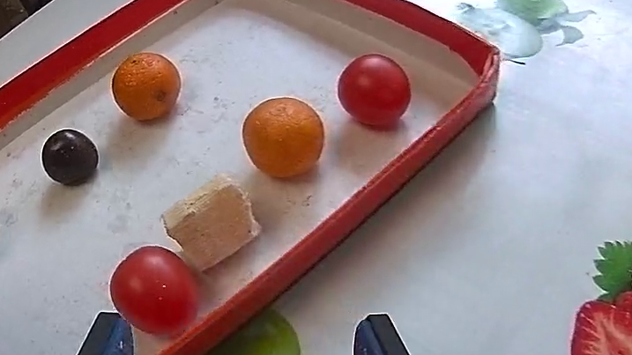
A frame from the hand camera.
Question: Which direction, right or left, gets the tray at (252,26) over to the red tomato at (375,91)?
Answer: right

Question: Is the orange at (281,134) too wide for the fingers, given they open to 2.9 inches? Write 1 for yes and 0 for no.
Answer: 0

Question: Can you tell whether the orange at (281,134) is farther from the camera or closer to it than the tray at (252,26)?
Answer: closer

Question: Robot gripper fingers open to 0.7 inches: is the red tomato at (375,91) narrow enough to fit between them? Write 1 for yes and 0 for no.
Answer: 0

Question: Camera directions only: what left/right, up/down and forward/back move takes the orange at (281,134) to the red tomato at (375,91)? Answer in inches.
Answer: right: 1.6 / up: 0.8 / forward: 0.3

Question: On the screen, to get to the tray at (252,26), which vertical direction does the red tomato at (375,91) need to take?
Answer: up

